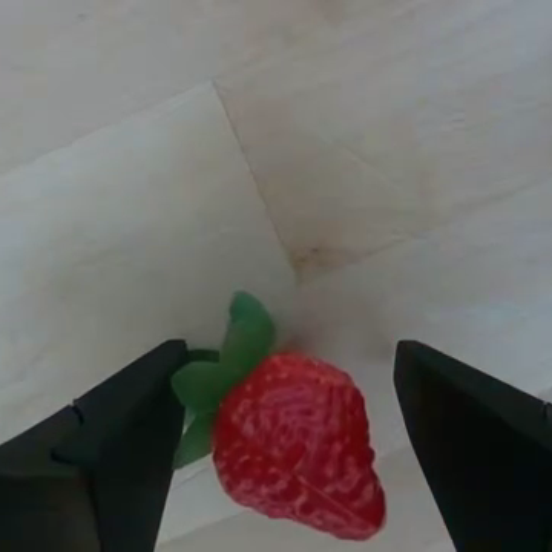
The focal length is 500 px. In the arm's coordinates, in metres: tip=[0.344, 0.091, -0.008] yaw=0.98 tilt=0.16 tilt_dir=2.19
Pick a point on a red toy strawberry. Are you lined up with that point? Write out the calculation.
Red toy strawberry: pixel (298, 446)
Going straight down, the gripper lands at: (293, 367)
Gap right in the image: about -0.002 m
Gap up in the image: about -0.005 m
Image right, in the arm's axes = (cos(yaw), sin(yaw)) = (cos(0.98), sin(0.98)) = (0.557, 0.830)
Image up, in the arm's axes = (-sin(yaw), cos(yaw)) = (-0.830, 0.557)
Move = gap right * image right + gap up * image up = -0.002 * (0.557, 0.830) + (-0.005) * (-0.830, 0.557) = (0.003, -0.004) m
Target = tip + move = (0.344, 0.091) + (0.003, -0.004) = (0.347, 0.087) m
Distance to move = sqrt(0.003^2 + (-0.004)^2) = 0.005 m
Lined up (within 0.02 m)? 0.005 < 0.02, so yes
